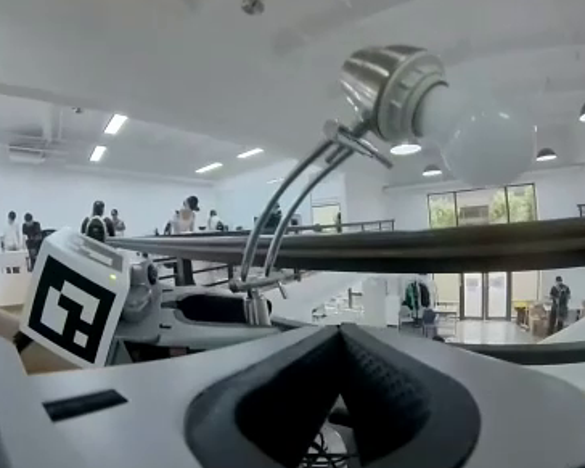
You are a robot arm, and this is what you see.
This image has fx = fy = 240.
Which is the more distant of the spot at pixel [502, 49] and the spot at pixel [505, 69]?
The spot at pixel [505, 69].
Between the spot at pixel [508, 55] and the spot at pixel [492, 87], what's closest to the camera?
The spot at pixel [508, 55].
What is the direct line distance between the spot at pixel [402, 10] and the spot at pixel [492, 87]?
~2.68 m.
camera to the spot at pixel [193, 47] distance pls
~2.44 m.
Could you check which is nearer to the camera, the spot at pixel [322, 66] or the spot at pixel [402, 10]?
The spot at pixel [402, 10].
